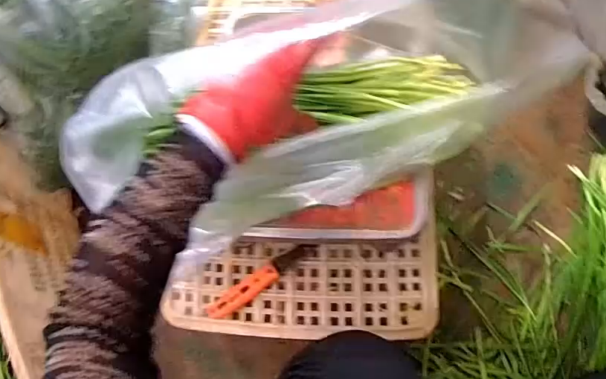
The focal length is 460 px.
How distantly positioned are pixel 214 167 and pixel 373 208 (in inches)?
9.18

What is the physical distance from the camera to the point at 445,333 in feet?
2.35

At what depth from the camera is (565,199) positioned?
0.74 meters

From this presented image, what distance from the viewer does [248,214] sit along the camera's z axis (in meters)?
0.43

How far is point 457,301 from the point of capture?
72.7 centimetres

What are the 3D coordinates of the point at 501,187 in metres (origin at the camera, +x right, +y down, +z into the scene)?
(0.357, 0.000, 0.771)

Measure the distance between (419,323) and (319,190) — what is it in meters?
0.30

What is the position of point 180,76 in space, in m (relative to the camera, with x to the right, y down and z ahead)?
(-0.095, -0.078, 0.326)

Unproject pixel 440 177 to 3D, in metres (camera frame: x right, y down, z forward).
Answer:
(0.245, -0.020, 0.787)

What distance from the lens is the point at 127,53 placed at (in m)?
0.68

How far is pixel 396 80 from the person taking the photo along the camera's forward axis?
50.5 cm

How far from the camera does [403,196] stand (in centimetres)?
53.1

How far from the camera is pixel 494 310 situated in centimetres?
70.8

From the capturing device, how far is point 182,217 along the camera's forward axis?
1.085ft
